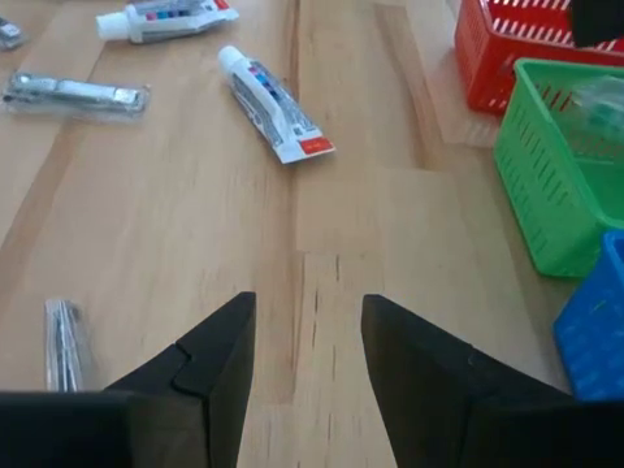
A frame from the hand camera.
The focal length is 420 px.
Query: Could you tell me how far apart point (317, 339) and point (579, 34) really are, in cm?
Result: 15.2 centimeters
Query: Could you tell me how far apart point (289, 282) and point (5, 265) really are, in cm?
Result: 12.9 centimeters
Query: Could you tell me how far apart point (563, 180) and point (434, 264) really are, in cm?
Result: 6.6 centimeters
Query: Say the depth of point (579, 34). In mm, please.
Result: 160 millimeters
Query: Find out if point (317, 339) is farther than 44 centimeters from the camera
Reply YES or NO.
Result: NO
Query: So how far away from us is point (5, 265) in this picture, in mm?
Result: 179 millimeters
